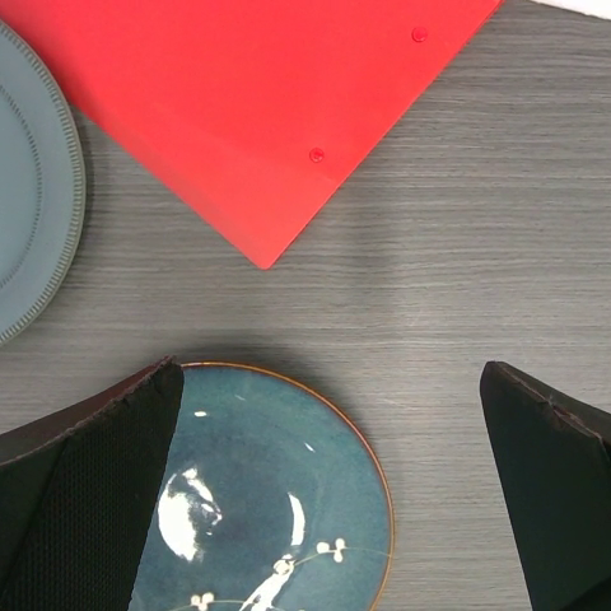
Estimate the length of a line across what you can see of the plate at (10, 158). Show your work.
Actual size ≈ 17.0 cm
Edge pixels: (12, 31), (12, 336)
Apparent size = 336 - 31 = 305 px
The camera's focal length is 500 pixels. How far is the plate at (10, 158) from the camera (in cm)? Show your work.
Distance from the camera = focal length × actual size / apparent size = 500 × 17.0 / 305 = 27.9 cm
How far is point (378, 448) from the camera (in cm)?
32.5
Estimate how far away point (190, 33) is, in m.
0.28
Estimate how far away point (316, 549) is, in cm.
32.2
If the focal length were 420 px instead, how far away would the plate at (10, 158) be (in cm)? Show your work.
Distance from the camera = focal length × actual size / apparent size = 420 × 17.0 / 305 = 23.4 cm
